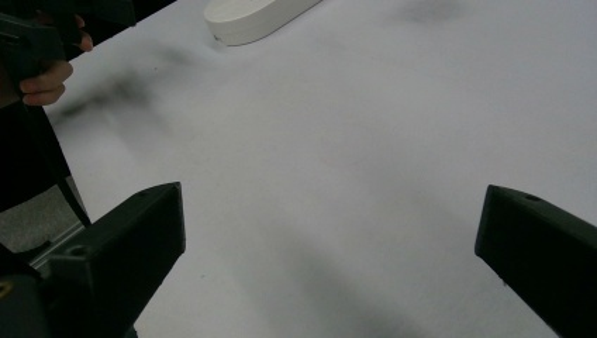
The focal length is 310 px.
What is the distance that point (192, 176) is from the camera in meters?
0.238

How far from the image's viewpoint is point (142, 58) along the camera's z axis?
406 mm

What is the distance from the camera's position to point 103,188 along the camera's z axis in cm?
26.0

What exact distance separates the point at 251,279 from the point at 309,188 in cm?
6.7

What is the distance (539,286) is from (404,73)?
0.202 meters

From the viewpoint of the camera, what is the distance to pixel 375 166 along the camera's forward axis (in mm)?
196

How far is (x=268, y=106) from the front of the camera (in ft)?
0.876

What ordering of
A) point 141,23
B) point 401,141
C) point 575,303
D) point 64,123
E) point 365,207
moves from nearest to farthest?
point 575,303 → point 365,207 → point 401,141 → point 64,123 → point 141,23

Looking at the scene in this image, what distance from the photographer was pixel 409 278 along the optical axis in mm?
150

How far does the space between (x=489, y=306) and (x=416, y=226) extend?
0.048m

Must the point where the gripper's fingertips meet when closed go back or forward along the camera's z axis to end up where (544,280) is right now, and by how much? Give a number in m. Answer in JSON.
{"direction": "back", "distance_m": 0.041}

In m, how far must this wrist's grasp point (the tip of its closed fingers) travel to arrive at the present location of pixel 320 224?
0.075

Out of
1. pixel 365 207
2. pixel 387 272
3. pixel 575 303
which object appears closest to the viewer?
pixel 575 303

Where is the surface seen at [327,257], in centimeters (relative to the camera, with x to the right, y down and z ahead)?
(1.6, 4.9, 16.8)

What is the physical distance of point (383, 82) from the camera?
0.244m

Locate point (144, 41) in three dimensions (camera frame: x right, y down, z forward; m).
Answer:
(-0.224, -0.185, 0.443)

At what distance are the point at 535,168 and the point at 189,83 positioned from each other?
311mm

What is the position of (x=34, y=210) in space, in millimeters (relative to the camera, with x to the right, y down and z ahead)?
(-1189, 189, 1371)

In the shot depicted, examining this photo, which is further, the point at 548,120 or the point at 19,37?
the point at 19,37

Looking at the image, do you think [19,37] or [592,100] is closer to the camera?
[592,100]

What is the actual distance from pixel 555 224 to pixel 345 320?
0.342ft

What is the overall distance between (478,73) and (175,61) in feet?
1.071

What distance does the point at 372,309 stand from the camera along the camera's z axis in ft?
0.479

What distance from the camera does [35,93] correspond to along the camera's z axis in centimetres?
30.9

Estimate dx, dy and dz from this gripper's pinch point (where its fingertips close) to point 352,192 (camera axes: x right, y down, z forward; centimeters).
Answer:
(2.5, 0.8, 7.7)

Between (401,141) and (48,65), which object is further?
(48,65)

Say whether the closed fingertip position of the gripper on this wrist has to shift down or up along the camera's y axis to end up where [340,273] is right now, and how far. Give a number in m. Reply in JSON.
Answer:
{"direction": "down", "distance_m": 0.049}
